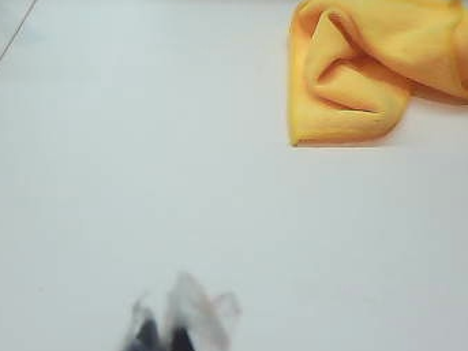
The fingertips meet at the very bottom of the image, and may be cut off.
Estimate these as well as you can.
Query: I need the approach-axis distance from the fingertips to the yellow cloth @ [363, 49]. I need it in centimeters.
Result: about 34.1 centimeters
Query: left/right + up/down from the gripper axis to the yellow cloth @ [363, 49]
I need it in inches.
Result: right: 4.2 inches, down: 4.1 inches
